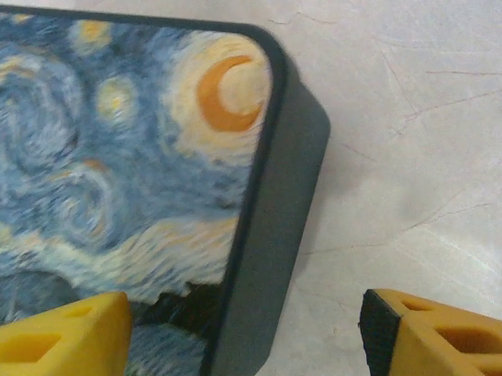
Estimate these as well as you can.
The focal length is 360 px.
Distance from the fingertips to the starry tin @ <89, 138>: 6.8 cm.
